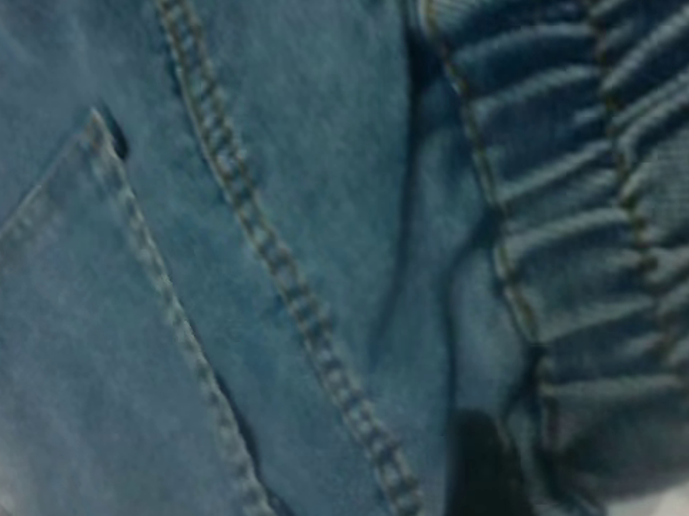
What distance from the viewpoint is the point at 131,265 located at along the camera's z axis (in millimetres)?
213

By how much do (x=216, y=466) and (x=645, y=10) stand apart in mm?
141

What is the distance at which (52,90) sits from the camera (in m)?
0.219

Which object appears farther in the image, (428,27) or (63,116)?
(63,116)

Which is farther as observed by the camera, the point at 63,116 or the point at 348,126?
the point at 63,116

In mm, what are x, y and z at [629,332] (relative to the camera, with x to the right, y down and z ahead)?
(39, 10, 121)

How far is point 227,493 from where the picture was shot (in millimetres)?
208

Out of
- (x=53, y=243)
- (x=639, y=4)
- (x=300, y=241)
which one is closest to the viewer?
(x=639, y=4)

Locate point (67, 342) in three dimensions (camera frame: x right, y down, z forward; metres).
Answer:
(-0.076, 0.023, 0.239)

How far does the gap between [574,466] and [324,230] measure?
0.066m

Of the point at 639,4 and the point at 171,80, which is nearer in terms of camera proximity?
the point at 639,4

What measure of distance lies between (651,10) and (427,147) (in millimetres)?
40

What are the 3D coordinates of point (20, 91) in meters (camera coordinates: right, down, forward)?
(-0.085, -0.044, 0.228)

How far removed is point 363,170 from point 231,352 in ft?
0.196

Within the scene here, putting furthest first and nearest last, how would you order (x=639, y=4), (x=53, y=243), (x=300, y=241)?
(x=53, y=243) > (x=300, y=241) > (x=639, y=4)

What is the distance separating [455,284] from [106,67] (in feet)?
0.355

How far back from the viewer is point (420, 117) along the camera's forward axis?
0.144 metres

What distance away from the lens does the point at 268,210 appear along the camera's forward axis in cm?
17.5

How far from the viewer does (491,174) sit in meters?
0.134

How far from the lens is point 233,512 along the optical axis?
0.208 meters

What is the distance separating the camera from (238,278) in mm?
186

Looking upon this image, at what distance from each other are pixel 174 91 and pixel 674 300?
115mm

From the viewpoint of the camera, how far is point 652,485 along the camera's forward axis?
10.8cm
